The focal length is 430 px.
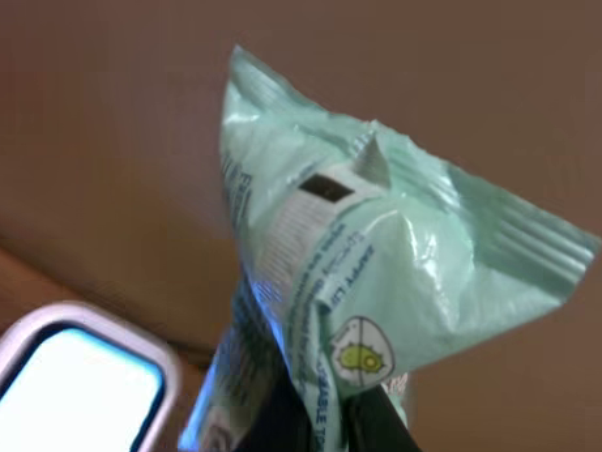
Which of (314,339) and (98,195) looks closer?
(314,339)

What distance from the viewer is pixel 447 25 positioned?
157mm

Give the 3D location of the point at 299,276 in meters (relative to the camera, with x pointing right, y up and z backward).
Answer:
(0.000, -0.009, -0.073)

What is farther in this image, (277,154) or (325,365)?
(277,154)

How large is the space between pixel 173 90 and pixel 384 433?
0.175 m

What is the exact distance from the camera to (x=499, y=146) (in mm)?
188

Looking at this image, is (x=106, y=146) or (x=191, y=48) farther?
(x=106, y=146)

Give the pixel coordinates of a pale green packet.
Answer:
(361, 250)

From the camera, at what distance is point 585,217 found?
8.25 inches

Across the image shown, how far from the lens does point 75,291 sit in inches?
12.05

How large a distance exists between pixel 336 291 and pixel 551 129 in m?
0.160

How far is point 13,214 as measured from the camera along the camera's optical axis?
26.4 cm

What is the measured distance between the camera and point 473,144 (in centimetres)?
18.9

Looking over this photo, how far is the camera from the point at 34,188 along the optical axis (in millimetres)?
247

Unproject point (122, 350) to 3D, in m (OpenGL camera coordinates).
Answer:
(-0.091, -0.064, -0.222)

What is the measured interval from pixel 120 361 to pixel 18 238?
0.118 metres

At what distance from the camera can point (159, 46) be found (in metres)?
0.180
